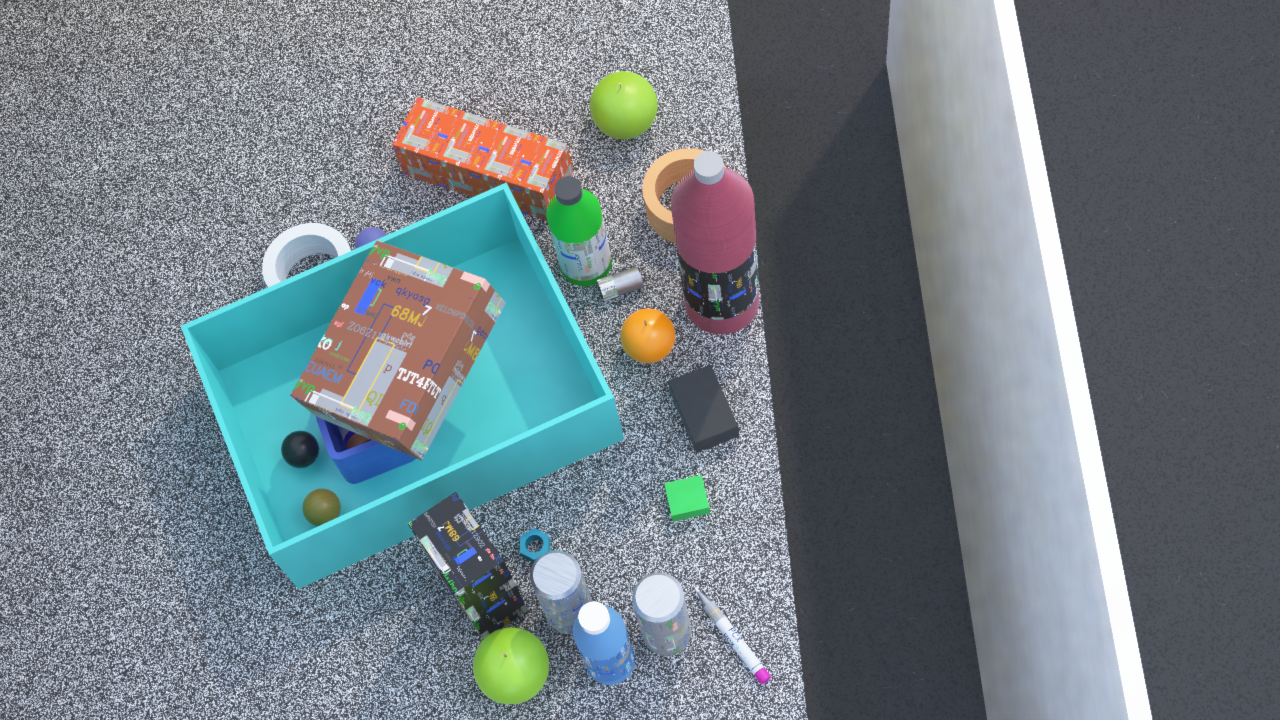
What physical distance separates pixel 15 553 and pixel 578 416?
2.210ft

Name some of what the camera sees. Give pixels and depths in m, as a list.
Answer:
- bottle (578, 233): 2.011 m

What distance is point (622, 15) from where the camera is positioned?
2282 millimetres

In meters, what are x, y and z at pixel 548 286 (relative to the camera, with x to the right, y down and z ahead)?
(-0.104, -0.084, 2.041)

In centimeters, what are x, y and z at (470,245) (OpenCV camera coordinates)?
(-20.0, -13.5, 212.3)

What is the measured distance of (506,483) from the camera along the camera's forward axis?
1999mm

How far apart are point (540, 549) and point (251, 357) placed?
428 millimetres

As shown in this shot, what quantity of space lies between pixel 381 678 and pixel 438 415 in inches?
11.53

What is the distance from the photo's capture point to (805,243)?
2.936m

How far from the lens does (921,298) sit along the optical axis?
287.7 cm

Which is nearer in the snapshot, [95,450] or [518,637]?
[518,637]

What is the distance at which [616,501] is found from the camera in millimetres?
2008

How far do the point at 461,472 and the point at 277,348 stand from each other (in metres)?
0.337

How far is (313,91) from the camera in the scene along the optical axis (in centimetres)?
227.4

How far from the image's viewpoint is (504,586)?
6.113ft

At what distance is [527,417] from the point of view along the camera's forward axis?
6.748 ft

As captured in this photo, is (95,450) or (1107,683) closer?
(1107,683)

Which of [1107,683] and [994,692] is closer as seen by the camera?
[1107,683]
